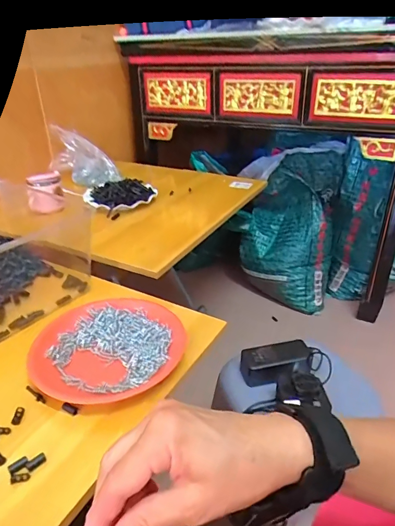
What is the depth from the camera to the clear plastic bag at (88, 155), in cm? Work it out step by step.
Opposite edges: (52, 133), (121, 175)
Physical size across the line of sight: about 23.6 cm
Size in pixels = sqrt((121 - 52)^2 + (175 - 133)^2) = 81 px
Focal length: about 380 px
Depth = focal length * physical size / size in pixels = 380 * 23.6 / 81 = 110.7 cm
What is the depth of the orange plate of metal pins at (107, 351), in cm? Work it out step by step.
Opposite edges: (29, 351), (184, 351)
Physical size across the line of sight: about 20.7 cm
Size in pixels = 184 - 29 = 155 px
Depth = focal length * physical size / size in pixels = 380 * 20.7 / 155 = 50.7 cm
